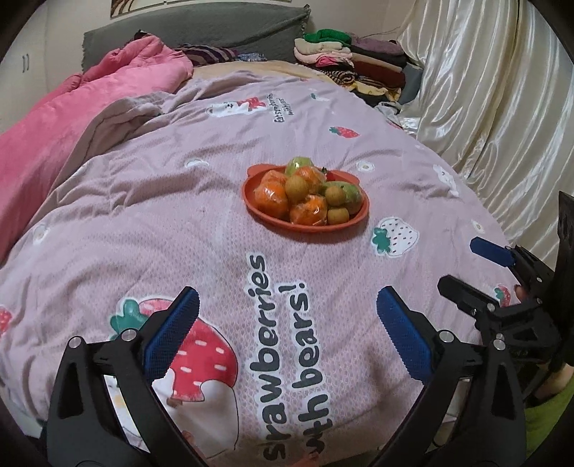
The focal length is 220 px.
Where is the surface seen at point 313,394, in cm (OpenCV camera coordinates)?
(1.9, 11.7, 12.5)

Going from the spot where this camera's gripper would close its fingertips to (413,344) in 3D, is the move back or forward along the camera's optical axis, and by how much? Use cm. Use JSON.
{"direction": "back", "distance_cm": 6.4}

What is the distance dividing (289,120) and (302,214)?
1.019 feet

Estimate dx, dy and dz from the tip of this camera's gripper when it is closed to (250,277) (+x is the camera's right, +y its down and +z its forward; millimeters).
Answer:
(-33, 8, 67)

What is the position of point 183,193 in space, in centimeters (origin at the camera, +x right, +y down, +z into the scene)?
(-13.4, -4.8, 26.1)

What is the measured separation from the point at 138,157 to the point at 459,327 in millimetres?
489

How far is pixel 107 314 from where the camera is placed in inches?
5.36

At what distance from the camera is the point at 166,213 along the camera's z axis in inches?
9.00

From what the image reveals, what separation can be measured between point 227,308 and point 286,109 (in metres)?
0.493

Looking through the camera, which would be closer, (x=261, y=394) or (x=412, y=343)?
(x=412, y=343)

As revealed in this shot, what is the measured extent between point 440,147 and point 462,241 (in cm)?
129.9

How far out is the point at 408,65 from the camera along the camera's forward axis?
1.306m

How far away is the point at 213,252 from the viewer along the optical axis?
0.666ft

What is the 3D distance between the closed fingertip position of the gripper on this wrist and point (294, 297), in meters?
0.066

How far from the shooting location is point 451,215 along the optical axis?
0.315 meters

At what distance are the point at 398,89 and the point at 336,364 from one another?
2.030 meters

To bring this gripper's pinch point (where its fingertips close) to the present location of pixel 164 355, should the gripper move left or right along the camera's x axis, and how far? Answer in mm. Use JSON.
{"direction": "left", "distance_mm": 48}

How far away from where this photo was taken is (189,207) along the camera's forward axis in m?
0.243

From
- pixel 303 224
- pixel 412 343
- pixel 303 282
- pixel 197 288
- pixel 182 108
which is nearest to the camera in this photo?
pixel 412 343

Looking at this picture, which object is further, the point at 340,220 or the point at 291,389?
the point at 340,220

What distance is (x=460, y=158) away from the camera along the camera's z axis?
108.9cm

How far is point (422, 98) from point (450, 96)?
305 millimetres

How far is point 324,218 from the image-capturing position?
237 mm

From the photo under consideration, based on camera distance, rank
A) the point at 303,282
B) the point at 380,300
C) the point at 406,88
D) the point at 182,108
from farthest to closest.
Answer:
the point at 406,88 > the point at 182,108 > the point at 303,282 > the point at 380,300

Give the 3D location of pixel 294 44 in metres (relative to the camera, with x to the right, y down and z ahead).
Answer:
(0.066, -1.677, 1.478)

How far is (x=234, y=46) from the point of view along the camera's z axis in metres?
1.369

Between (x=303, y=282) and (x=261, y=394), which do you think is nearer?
(x=261, y=394)
